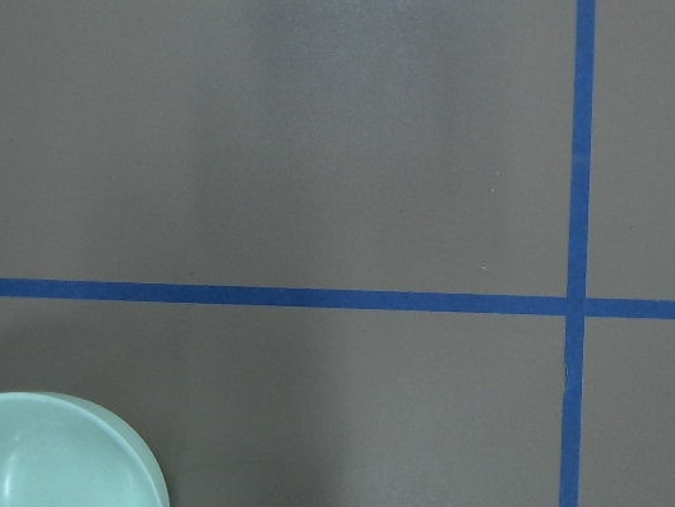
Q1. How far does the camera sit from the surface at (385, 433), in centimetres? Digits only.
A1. 31.7

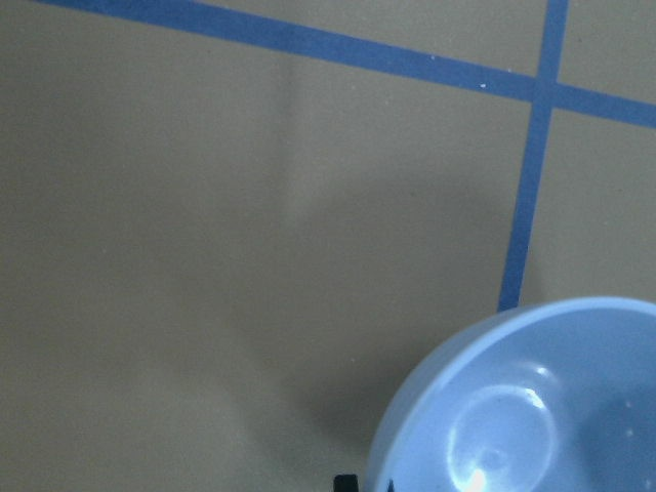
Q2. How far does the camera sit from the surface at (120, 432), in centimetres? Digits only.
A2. 16.6

